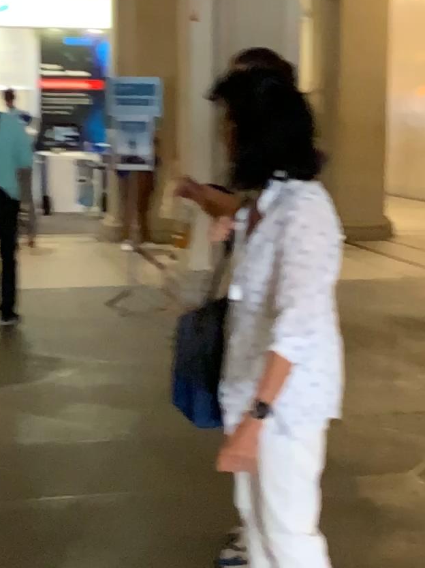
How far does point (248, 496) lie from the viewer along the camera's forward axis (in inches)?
115

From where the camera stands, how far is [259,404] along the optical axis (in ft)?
8.72

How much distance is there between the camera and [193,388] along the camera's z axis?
2.89 m

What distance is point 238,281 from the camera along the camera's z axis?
273cm

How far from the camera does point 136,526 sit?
13.1 ft

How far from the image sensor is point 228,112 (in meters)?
2.60
